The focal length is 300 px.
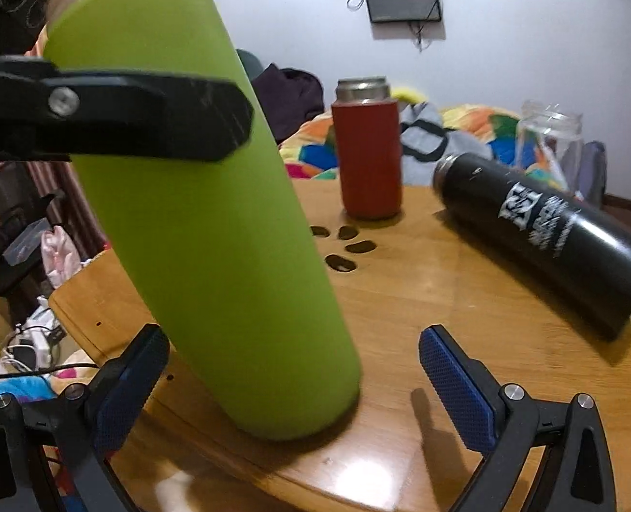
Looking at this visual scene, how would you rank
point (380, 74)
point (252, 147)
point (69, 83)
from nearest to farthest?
point (69, 83) → point (252, 147) → point (380, 74)

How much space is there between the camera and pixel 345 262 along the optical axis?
225 mm

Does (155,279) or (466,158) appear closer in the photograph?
(155,279)

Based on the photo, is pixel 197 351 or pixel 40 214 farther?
pixel 40 214

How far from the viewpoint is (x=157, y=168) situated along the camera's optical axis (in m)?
0.06

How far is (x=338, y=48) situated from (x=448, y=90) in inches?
27.37

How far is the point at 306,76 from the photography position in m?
1.01

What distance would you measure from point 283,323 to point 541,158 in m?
0.25

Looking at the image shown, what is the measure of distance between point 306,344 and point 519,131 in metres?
0.26

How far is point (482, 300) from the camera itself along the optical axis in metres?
0.17

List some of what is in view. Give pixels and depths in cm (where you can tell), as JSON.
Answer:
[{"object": "red flask", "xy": [368, 152], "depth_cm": 23.8}, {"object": "round wooden table", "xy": [443, 321]}, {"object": "green cup", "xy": [211, 214], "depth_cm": 6.7}, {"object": "black bottle", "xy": [550, 239]}, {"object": "clear glass jar", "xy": [550, 137]}]

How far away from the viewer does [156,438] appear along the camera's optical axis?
7.19 inches

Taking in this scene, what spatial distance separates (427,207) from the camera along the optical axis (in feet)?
0.94

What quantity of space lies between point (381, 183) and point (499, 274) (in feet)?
0.42

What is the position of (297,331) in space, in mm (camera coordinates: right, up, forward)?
(-5, -23, 91)

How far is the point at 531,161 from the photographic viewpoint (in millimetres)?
201

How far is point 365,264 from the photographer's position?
8.64 inches

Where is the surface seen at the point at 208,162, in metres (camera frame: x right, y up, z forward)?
(-0.024, 0.021, 0.062)
